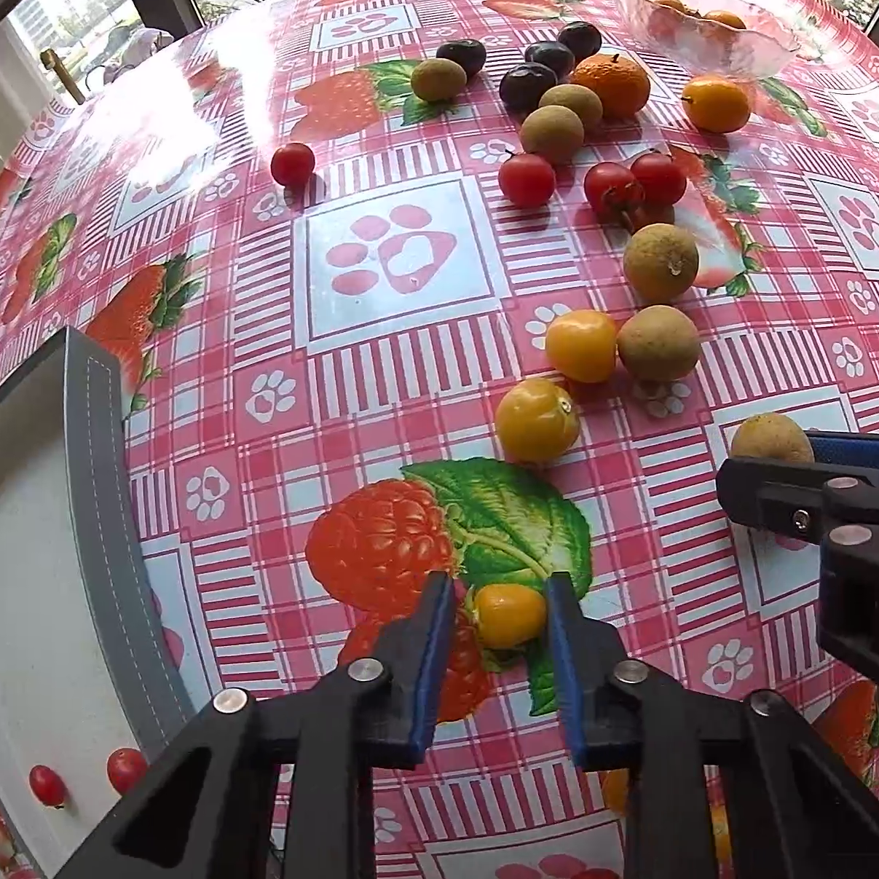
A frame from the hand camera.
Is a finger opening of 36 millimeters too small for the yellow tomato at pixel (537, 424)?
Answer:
no
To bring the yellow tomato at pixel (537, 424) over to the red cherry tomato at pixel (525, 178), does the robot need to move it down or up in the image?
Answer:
up
